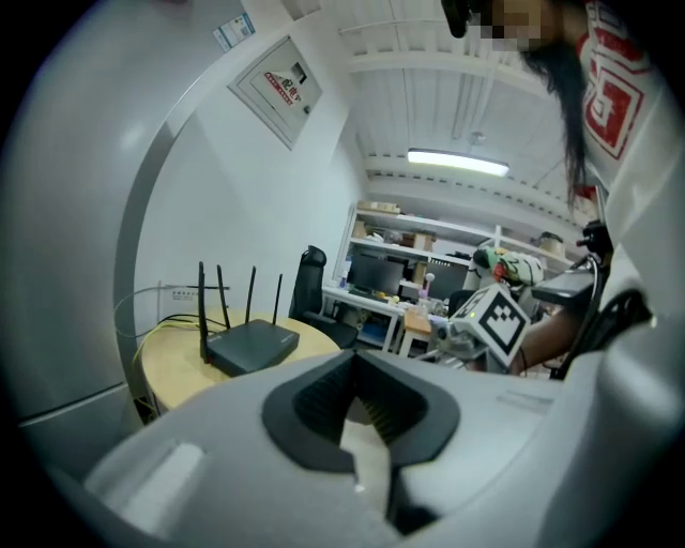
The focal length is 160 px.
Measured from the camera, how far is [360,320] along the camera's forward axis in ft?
7.14

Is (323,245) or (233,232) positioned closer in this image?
(233,232)

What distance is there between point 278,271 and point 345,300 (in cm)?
78.2

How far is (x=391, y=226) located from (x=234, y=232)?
198.1 centimetres

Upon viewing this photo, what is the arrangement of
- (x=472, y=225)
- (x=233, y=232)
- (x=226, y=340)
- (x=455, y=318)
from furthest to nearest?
1. (x=472, y=225)
2. (x=233, y=232)
3. (x=226, y=340)
4. (x=455, y=318)

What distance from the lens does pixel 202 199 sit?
437 mm

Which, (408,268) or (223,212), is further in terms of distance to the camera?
(408,268)

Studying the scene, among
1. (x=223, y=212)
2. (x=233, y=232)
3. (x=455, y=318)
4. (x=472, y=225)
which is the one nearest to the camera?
(x=455, y=318)

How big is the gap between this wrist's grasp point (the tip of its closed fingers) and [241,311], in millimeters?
694

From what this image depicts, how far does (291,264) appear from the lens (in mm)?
1002

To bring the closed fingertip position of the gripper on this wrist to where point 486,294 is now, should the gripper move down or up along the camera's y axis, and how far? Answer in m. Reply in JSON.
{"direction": "up", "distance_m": 0.025}

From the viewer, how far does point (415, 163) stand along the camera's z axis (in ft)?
6.38

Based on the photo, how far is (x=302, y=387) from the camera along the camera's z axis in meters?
0.06

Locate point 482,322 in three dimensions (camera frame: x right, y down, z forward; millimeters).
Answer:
(139, 53, 134)

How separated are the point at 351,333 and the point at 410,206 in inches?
87.50

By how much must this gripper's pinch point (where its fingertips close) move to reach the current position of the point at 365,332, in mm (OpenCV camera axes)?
(248, 801, 2073)

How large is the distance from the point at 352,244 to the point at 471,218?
6.769 ft

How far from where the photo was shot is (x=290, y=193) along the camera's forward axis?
0.82 m

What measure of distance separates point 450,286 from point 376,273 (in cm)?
73.7

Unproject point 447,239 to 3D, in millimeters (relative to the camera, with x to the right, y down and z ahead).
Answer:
(1433, -464, 2067)

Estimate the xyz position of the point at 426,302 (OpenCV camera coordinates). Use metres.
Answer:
(0.657, 0.255, 1.251)

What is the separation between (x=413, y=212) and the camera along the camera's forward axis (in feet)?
8.58

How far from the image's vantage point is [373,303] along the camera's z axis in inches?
57.12

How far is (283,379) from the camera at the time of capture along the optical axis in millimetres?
68

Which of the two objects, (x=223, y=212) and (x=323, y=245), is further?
(x=323, y=245)

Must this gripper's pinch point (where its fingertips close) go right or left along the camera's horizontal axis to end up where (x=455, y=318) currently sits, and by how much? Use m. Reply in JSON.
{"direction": "right", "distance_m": 0.136}

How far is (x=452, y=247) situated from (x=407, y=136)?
162.5 centimetres
